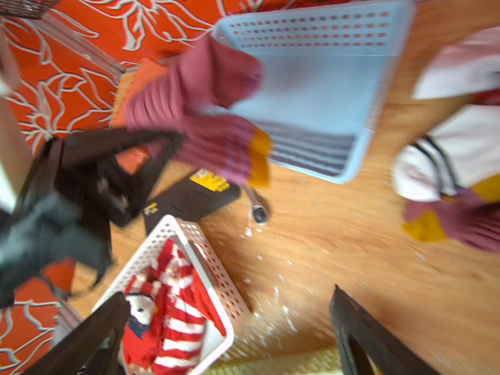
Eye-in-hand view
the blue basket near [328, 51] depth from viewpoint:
13.5 in.
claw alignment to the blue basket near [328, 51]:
Right by 6.3 in, then up by 4.5 in.
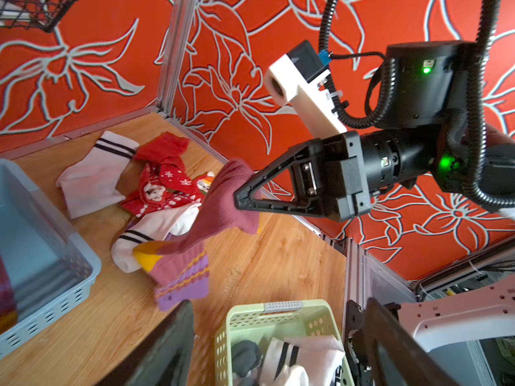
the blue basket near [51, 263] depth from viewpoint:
12.4 in.
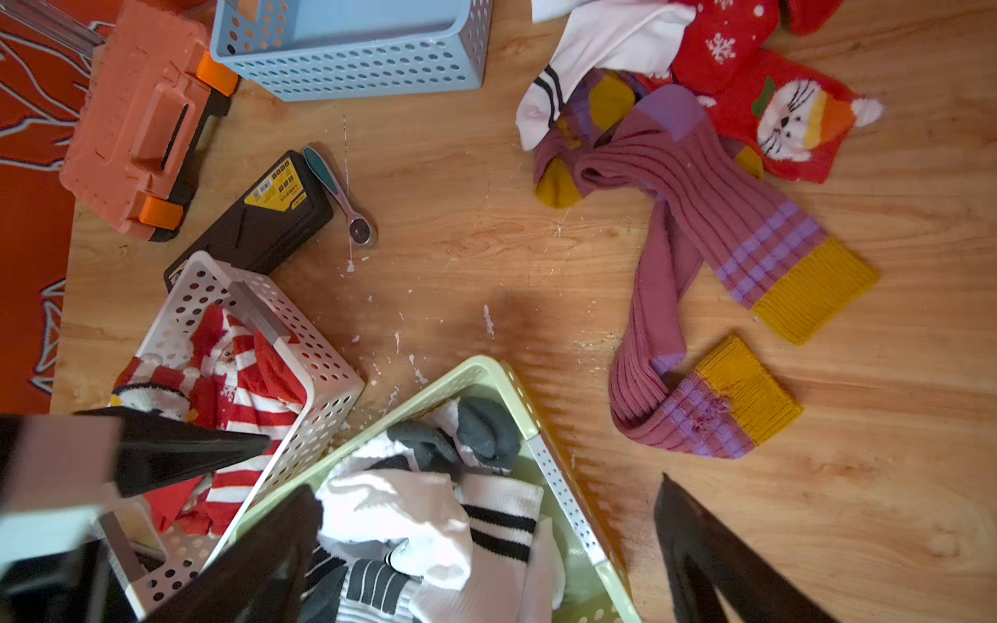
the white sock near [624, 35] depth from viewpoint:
9.6 in.
